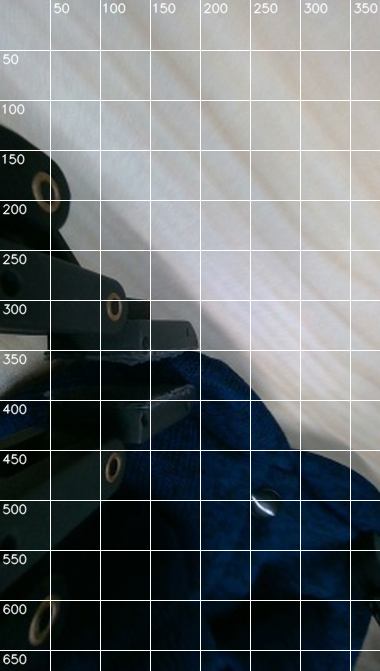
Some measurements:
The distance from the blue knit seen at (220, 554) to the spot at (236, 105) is 16.4cm.
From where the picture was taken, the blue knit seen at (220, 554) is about 12.3cm away.
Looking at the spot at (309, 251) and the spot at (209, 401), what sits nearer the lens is the spot at (209, 401).
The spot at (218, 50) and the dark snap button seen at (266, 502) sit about 16.8cm from each other.
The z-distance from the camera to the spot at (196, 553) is 11.6cm.
